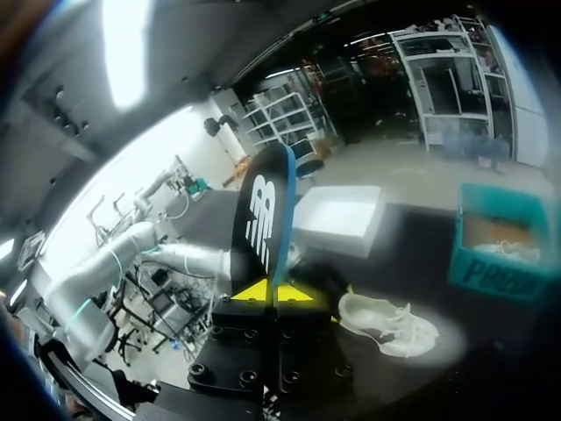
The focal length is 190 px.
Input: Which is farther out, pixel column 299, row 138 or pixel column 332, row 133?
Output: pixel column 299, row 138
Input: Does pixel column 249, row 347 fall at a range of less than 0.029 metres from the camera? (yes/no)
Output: no
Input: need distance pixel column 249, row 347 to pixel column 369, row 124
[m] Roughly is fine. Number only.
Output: 4.7
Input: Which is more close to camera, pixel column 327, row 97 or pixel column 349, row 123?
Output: pixel column 327, row 97
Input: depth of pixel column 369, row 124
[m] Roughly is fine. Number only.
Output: 3.6
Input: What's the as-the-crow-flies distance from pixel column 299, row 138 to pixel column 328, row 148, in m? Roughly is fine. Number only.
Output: 1.0
